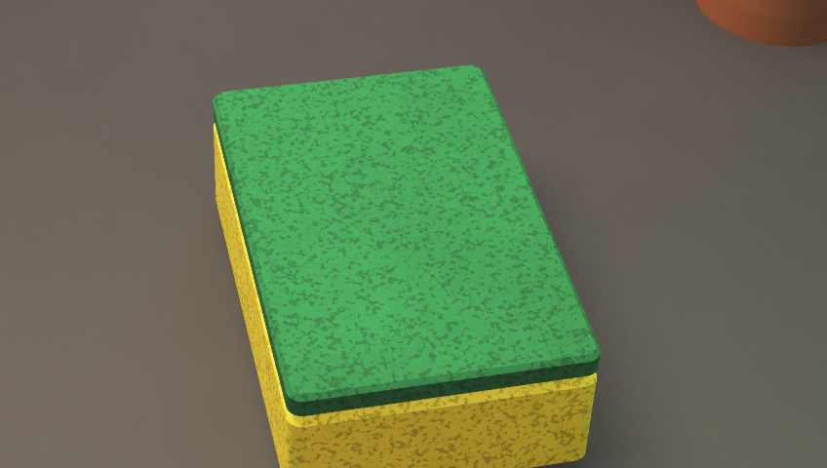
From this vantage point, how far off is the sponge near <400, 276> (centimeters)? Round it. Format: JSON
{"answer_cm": 39}
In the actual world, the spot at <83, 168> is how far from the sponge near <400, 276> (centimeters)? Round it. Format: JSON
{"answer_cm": 10}
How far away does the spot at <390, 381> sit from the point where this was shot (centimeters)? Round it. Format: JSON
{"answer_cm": 37}
